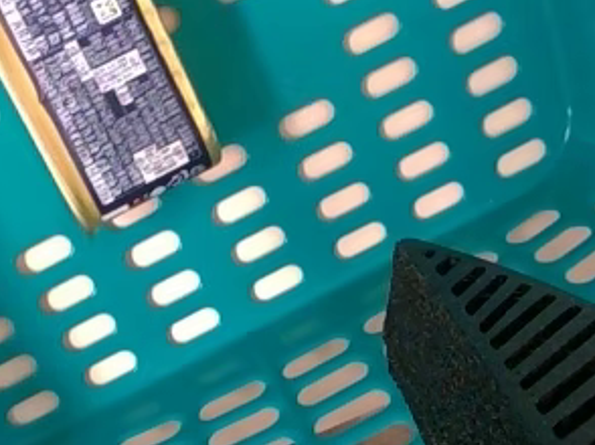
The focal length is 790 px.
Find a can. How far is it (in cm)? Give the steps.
Location: (92, 53)
Opposite edges: (11, 93), (156, 16)
Apparent size = √((156 - 11)² + (93 - 16)²) = 164 px
Actual size ≈ 4.8 cm
Depth = focal length × actual size / apparent size = 790 × 4.8 / 164 = 23.1 cm
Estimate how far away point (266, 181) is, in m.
0.30
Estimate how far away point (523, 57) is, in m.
0.30
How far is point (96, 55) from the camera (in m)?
0.23
